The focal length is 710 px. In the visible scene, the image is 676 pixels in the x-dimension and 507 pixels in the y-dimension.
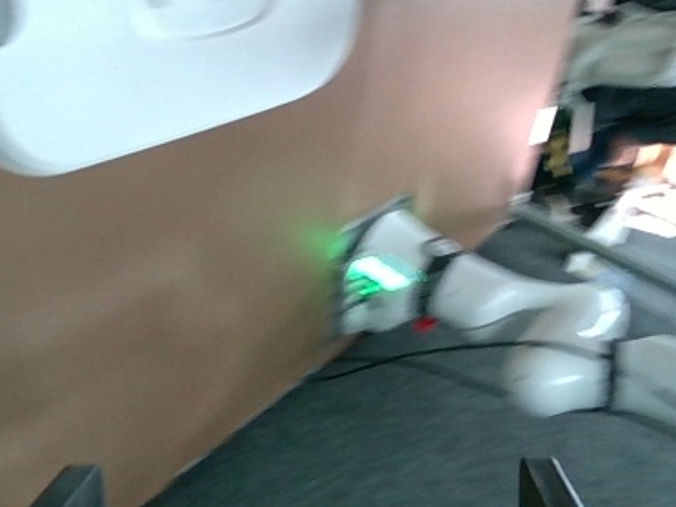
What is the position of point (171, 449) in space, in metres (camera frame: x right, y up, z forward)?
(-0.221, -0.260, 0.961)

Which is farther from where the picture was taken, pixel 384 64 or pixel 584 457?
pixel 584 457

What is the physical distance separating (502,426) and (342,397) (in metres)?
0.28

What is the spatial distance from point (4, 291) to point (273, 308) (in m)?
0.44

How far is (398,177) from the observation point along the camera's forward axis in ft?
3.80

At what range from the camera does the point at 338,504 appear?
1029 millimetres

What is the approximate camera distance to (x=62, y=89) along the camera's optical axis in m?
0.41

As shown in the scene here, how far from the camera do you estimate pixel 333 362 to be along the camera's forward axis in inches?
50.08

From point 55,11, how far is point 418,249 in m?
0.80

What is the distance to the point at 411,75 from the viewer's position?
41.09 inches

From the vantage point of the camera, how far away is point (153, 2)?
16.74 inches

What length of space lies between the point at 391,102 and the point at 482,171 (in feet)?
1.63

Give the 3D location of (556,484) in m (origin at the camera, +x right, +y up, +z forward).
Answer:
(0.042, -0.044, 0.137)

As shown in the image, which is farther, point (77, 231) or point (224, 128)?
point (224, 128)

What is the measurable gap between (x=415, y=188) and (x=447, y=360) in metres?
0.34

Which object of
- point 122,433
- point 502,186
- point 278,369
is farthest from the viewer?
point 502,186

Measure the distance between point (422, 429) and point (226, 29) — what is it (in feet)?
2.81

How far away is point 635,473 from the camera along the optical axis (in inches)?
45.75

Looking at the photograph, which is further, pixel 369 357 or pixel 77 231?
pixel 369 357

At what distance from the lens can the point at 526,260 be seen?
1760mm

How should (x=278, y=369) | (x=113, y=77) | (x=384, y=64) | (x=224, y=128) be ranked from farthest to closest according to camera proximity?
(x=278, y=369)
(x=384, y=64)
(x=224, y=128)
(x=113, y=77)

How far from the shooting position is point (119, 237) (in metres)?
0.71

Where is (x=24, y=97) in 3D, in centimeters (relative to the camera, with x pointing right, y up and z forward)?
(-17.3, 8.6, 38.8)
